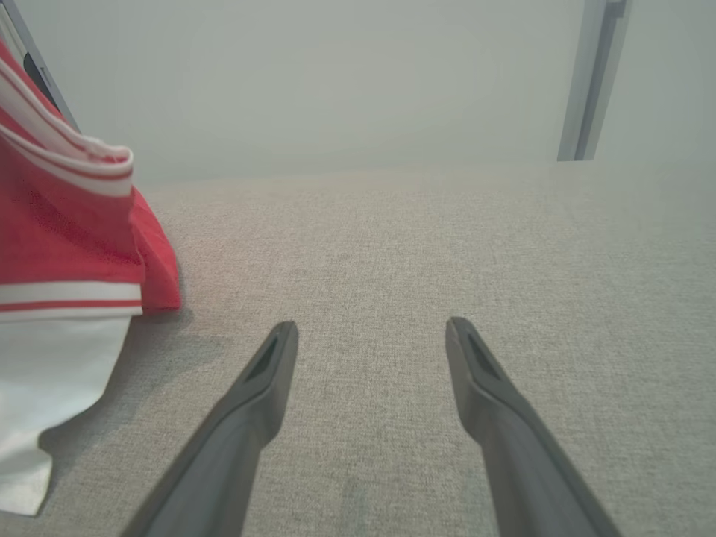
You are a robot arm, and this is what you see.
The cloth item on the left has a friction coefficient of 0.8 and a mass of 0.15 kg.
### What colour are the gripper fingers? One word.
Gray

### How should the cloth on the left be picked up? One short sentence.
Pinch a fold of the fabric gently and lift it slowly.

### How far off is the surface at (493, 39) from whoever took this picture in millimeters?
584

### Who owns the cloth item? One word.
Unknown

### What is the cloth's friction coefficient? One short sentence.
The cloth's friction coefficient is 0.8.

